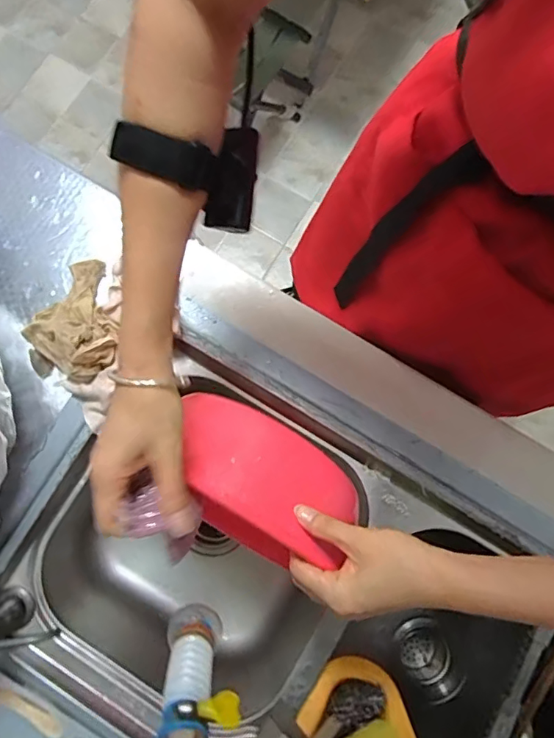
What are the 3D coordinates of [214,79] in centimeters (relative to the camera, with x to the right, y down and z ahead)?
(-3.8, -17.2, 28.8)

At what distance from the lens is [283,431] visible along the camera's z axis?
1.565 ft

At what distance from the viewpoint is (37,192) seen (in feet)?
2.087

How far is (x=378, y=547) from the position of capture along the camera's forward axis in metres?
0.383

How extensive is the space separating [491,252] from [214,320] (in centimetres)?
33.0

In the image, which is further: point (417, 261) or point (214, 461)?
point (417, 261)

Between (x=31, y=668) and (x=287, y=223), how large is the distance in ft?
4.313

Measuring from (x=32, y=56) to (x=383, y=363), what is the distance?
1757mm

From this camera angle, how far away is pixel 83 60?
1.626 metres

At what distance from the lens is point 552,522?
59.9cm

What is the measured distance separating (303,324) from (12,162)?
439 mm

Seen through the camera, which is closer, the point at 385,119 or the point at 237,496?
the point at 237,496

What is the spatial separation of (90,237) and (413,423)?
0.460m

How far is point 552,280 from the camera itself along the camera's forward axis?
0.390m

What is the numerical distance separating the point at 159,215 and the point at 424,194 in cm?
23.0

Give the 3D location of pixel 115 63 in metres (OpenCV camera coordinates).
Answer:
(-0.543, -1.032, 1.616)

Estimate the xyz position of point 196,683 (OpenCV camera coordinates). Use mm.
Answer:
(-53, 200, 337)

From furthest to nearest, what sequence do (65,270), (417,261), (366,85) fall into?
(366,85) > (65,270) > (417,261)

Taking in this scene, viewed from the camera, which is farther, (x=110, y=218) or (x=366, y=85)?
(x=366, y=85)

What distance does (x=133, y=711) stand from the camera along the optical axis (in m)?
0.575

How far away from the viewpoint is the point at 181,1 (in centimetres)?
26.5

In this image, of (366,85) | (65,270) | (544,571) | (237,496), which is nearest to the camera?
(544,571)

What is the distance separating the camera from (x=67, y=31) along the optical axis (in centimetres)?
163.4
